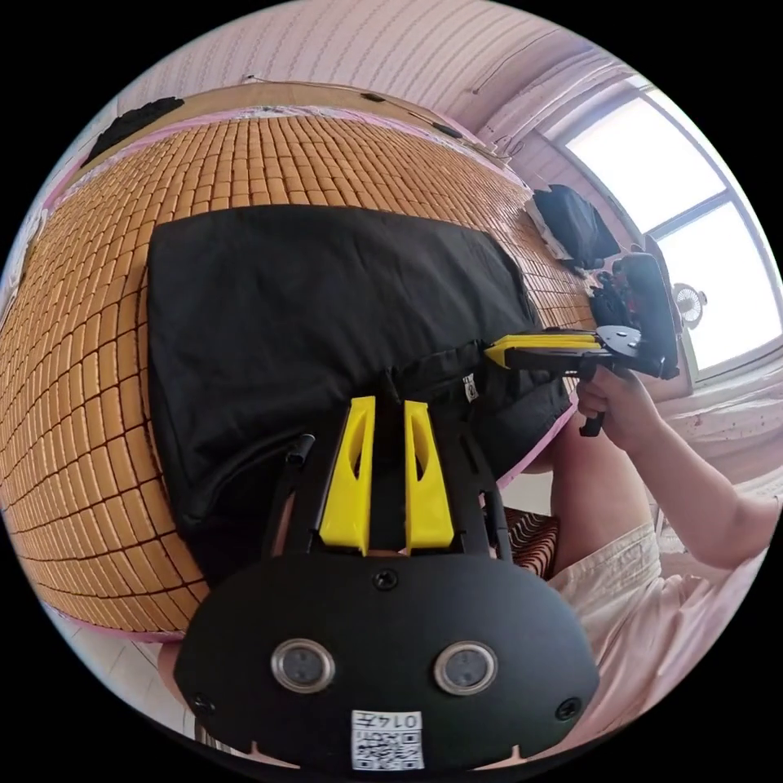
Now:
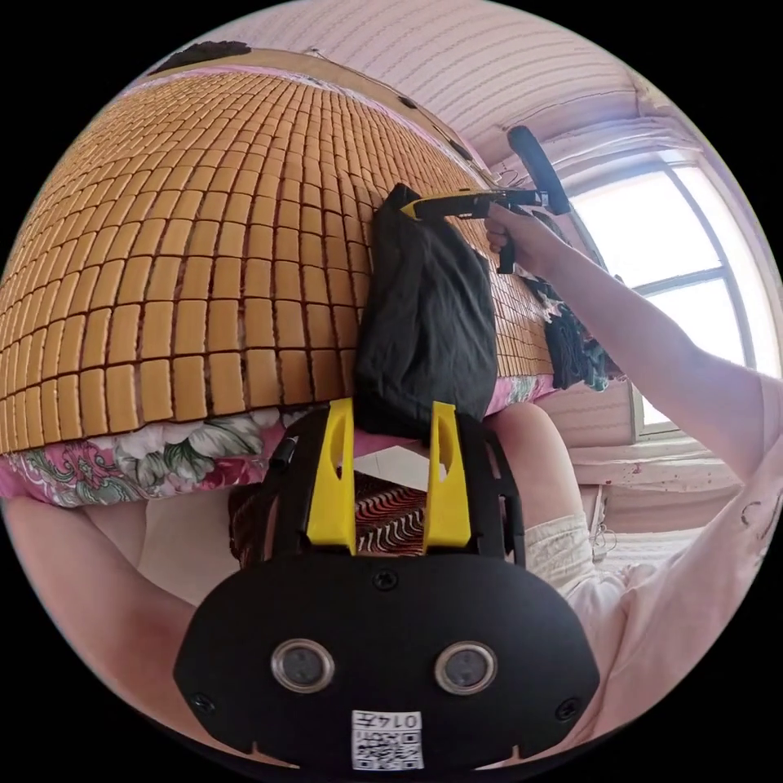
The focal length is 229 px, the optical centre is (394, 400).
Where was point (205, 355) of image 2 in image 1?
hidden
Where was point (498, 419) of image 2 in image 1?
[571, 437]
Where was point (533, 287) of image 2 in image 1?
[571, 268]
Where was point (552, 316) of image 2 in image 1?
[594, 288]
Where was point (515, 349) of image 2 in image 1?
hidden
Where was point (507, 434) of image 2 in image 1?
[582, 452]
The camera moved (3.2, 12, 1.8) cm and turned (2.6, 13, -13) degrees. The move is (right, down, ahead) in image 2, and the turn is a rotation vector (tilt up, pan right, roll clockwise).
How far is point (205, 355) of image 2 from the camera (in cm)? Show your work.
Match in image 1: hidden, so can't triangulate
Depth ≈ 11.8 cm
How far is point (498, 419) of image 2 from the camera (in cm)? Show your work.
Match in image 1: (571, 437)
Lens distortion: too large to triangulate
Depth ≈ 41.2 cm
